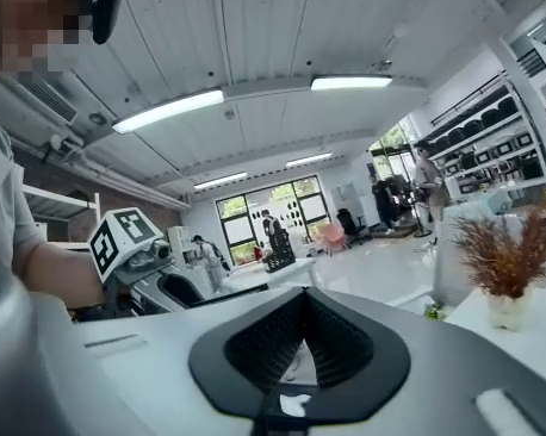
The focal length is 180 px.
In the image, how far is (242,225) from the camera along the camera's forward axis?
504.7 centimetres

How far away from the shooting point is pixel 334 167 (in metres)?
4.715

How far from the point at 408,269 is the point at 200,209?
513.0 cm

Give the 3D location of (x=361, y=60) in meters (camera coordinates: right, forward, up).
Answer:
(1.116, 1.686, 2.123)

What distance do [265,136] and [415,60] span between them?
3006 mm

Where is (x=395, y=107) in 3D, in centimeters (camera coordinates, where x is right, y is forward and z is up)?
(261.5, 292.5, 241.0)

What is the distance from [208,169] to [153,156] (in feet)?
3.812

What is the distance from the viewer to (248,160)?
151.30 inches

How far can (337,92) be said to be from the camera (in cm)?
235.0

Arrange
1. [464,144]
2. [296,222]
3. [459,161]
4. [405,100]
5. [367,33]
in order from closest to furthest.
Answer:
1. [367,33]
2. [464,144]
3. [459,161]
4. [405,100]
5. [296,222]

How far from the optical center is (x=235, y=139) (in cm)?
323.2

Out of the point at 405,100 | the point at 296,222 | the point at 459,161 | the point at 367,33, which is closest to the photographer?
the point at 367,33

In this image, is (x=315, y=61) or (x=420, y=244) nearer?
(x=315, y=61)

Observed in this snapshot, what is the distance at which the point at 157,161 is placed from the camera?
3.160 meters

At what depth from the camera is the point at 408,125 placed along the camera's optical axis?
13.048ft

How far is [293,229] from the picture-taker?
4.879 meters

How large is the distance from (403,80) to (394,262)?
124.50 inches

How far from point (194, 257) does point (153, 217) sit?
162.0 cm

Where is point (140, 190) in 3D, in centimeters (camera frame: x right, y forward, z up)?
(-257.3, 316.2, 47.2)

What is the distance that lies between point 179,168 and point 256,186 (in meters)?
2.059

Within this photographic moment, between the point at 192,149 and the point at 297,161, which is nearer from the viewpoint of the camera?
the point at 192,149

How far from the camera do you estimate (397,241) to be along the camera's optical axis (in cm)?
347.9

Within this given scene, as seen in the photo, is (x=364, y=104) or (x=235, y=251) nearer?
(x=364, y=104)
